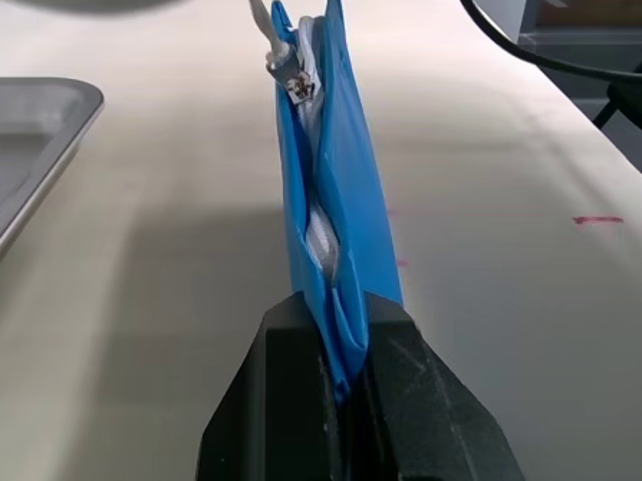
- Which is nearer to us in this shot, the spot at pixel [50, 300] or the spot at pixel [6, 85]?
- The spot at pixel [50, 300] is in front.
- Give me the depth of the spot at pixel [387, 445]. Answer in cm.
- 6 cm, roughly.
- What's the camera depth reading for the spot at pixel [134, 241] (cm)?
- It's about 22 cm away.
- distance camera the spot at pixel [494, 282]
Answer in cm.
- Close to 20 cm.
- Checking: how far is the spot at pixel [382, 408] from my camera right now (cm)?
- Approximately 6 cm.
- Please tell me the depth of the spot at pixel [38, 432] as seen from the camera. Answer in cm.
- 15 cm or so.
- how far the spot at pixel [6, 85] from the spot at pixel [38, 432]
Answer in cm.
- Somewhere around 24 cm.
